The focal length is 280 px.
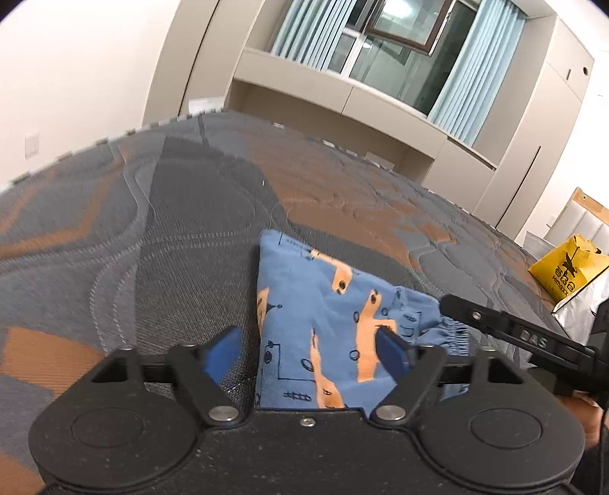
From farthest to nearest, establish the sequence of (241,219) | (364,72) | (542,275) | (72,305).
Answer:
(364,72) > (542,275) > (241,219) > (72,305)

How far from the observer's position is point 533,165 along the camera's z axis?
1.578 meters

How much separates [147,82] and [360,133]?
150.6 cm

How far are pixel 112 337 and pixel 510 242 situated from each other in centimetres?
166.6

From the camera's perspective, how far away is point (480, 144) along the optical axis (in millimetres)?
1880

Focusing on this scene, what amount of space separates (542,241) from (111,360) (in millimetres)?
1954

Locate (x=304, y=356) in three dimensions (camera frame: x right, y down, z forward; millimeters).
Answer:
(-4, 58, 170)

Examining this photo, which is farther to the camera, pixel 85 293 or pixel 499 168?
pixel 499 168

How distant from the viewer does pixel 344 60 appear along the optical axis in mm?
1859

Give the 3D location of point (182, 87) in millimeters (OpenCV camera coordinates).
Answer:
(-801, -1101, 1404)

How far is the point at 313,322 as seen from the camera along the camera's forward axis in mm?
204

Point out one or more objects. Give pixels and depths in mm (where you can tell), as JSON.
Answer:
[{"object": "yellow shopping bag", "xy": [567, 270]}, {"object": "blue pants", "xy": [324, 316], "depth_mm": 221}, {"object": "mattress", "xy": [152, 213], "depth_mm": 304}, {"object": "silver bag", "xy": [586, 308]}]

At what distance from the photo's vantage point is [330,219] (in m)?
0.490

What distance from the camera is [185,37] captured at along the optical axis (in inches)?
47.91

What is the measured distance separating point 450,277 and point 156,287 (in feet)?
1.625

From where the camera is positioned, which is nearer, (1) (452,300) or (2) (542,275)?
(1) (452,300)

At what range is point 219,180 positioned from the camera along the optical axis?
44.7 cm

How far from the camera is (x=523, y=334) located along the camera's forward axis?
15.7cm
